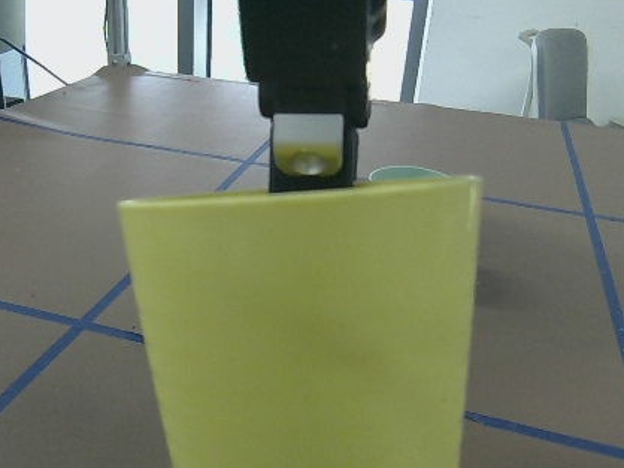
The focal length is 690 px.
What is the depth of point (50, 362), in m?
0.488
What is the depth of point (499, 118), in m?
1.104
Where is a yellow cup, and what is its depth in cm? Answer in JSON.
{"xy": [306, 314], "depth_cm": 12.5}
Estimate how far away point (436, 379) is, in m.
0.137
